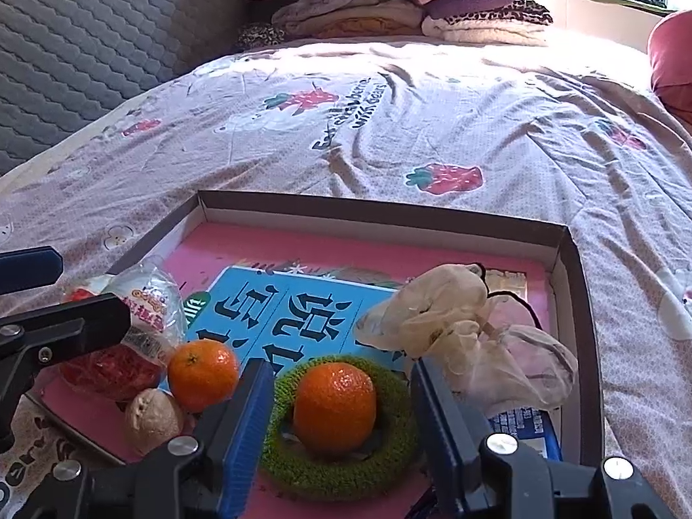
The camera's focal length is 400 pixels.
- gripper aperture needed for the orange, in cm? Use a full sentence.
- The physical width of the orange comes out to 3.5 cm.
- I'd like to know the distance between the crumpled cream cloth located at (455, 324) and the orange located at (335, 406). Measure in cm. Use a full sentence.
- The distance from the crumpled cream cloth to the orange is 5.8 cm.
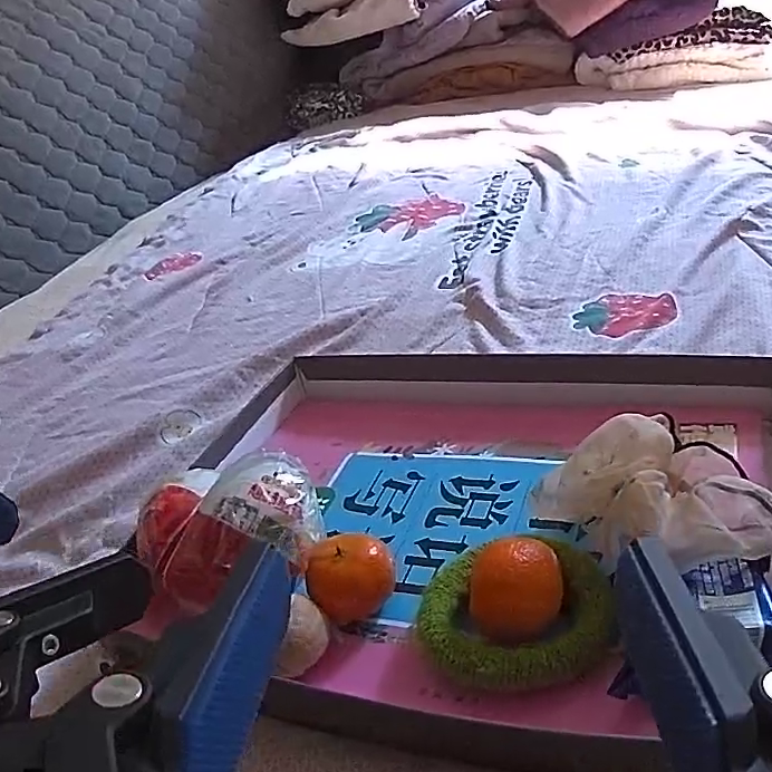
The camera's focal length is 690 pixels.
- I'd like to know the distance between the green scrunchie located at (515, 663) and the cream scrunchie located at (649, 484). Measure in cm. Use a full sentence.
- The distance from the green scrunchie located at (515, 663) to the cream scrunchie located at (649, 484) is 7.8 cm.
